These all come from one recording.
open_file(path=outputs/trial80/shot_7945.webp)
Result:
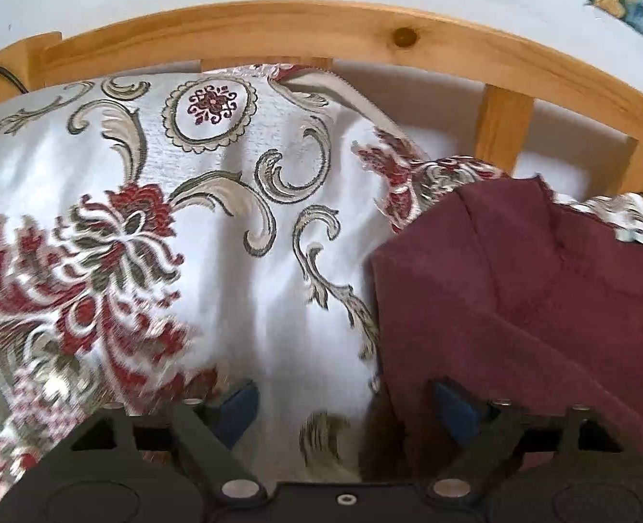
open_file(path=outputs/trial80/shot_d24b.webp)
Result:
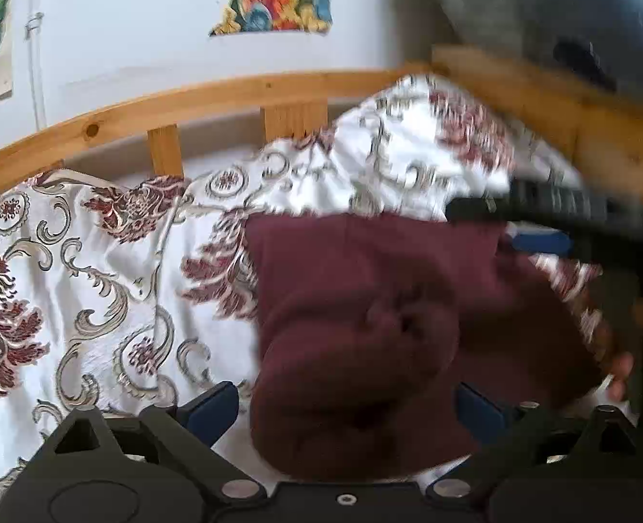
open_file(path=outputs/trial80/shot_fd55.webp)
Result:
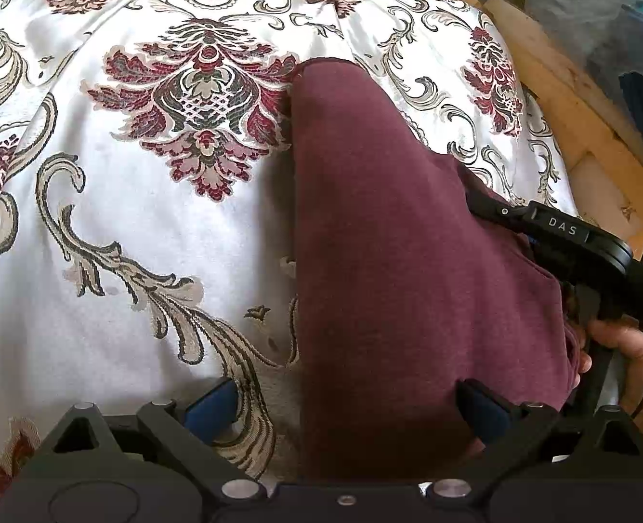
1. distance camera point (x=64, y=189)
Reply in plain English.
The camera sees point (x=64, y=189) at a depth of 14.2 centimeters.
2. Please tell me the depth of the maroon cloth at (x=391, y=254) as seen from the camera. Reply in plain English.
The distance between the camera and the maroon cloth at (x=391, y=254) comes out to 15.4 centimeters.
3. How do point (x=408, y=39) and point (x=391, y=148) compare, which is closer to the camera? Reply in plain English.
Between point (x=408, y=39) and point (x=391, y=148), the one that comes first in depth is point (x=391, y=148).
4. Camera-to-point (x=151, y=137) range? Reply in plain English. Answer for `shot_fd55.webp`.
Relative to the camera, point (x=151, y=137) sits at a depth of 18.7 centimeters.
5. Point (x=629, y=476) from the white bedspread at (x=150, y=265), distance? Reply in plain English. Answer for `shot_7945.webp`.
The Euclidean distance from point (x=629, y=476) to the white bedspread at (x=150, y=265) measures 19.7 centimeters.
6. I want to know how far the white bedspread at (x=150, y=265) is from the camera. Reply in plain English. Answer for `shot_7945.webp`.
Looking through the camera, the white bedspread at (x=150, y=265) is about 16.6 centimeters away.
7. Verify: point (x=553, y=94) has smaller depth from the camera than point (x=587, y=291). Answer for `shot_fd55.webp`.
No
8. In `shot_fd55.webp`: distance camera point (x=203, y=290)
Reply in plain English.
The distance from the camera to point (x=203, y=290) is 16.4 centimeters.
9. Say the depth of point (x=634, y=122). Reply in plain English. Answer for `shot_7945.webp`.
The range from the camera to point (x=634, y=122) is 25.0 centimeters.
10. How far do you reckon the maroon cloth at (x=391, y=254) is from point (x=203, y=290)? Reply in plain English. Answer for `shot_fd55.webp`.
The distance of the maroon cloth at (x=391, y=254) from point (x=203, y=290) is about 8.8 centimeters.
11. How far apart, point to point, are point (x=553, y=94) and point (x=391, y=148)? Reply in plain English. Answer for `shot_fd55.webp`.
The straight-line distance between point (x=553, y=94) and point (x=391, y=148) is 46.1 centimeters.
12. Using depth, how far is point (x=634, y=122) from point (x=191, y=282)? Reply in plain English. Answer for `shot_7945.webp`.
The estimated distance from point (x=191, y=282) to point (x=634, y=122) is 42.6 centimeters.
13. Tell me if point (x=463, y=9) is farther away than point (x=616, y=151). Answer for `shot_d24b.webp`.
Yes
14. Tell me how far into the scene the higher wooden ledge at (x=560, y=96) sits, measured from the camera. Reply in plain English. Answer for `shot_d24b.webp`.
The higher wooden ledge at (x=560, y=96) is at a depth of 44.3 centimeters.
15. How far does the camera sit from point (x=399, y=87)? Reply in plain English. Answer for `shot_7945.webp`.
The depth of point (x=399, y=87) is 30.3 centimeters.
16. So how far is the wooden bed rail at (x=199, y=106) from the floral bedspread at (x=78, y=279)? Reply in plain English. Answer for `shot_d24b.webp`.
The distance of the wooden bed rail at (x=199, y=106) from the floral bedspread at (x=78, y=279) is about 30.8 centimeters.
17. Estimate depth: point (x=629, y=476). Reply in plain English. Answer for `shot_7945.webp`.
From the lens, point (x=629, y=476) is about 4.2 centimeters away.
